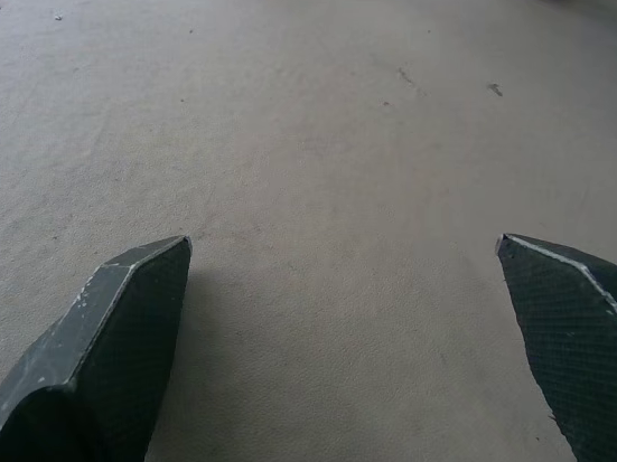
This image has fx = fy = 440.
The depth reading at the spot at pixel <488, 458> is 3 in.
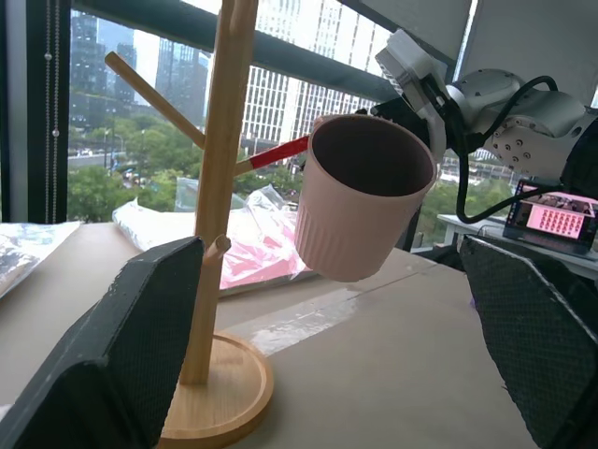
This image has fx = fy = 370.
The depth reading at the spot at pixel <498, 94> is 12 in.
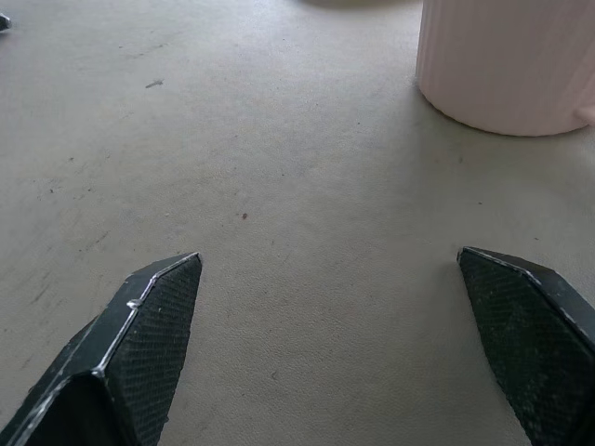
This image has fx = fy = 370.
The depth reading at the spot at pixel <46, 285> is 4 in.
